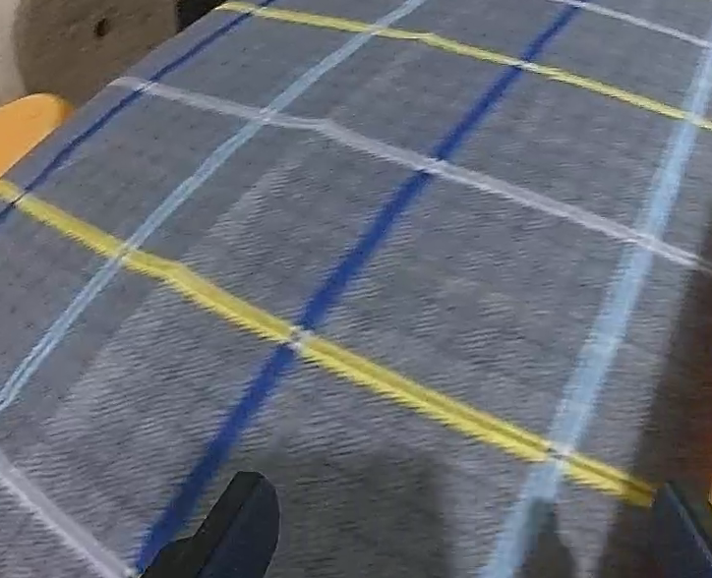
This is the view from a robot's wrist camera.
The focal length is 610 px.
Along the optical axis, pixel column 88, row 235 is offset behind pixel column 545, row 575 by 121 mm.
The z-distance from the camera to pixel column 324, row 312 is 235 mm.
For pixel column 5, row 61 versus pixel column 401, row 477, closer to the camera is pixel column 401, row 477.
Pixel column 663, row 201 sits 253 mm from the camera.
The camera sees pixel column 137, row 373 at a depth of 228 mm.
